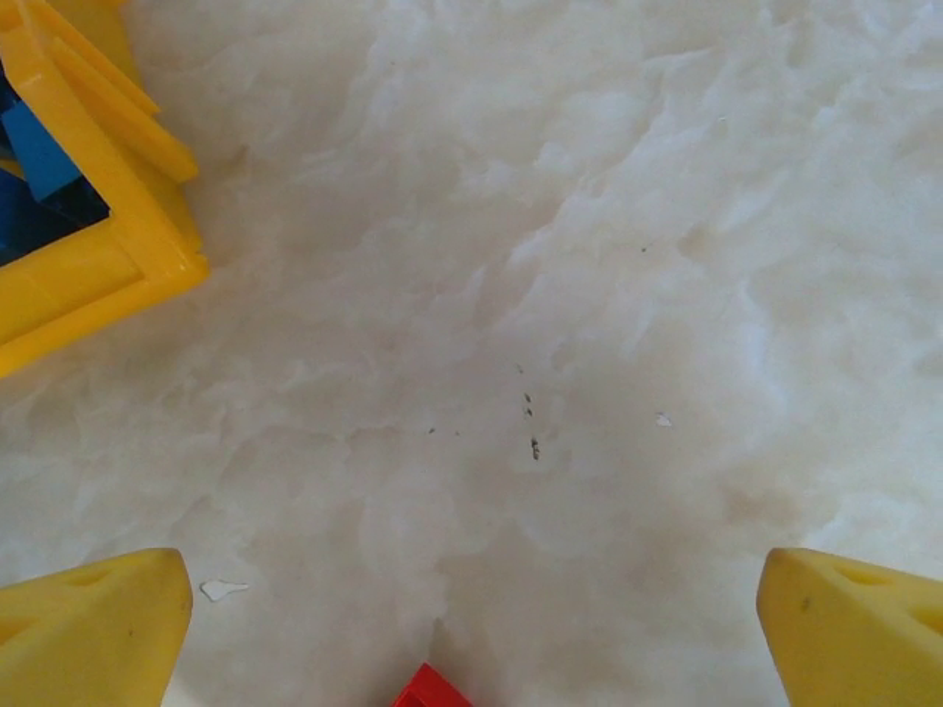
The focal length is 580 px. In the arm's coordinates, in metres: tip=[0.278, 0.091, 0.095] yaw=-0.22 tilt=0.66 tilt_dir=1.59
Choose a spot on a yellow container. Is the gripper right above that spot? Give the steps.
Yellow container: at (69, 69)
Going straight down, the gripper lands at: (525, 528)
Error right in the picture ≈ -0.110 m
Error up in the picture ≈ 0.120 m
Picture right, in the arm's axes = (cos(yaw), sin(yaw)) = (cos(-0.22), sin(-0.22)) = (0.976, -0.218)
Picture up, in the arm's axes = (-sin(yaw), cos(yaw)) = (0.218, 0.976)
Move = error right × picture right + error up × picture up = -0.110 × (0.976, -0.218) + 0.120 × (0.218, 0.976) = (-0.081, 0.141) m
New position = tip + move = (0.278, 0.091) + (-0.081, 0.141) = (0.197, 0.232) m
Distance to move = √((-0.081)² + 0.141²) = 0.163 m
Lined up (within 0.02 m)? 0.163 ≥ 0.02, so no
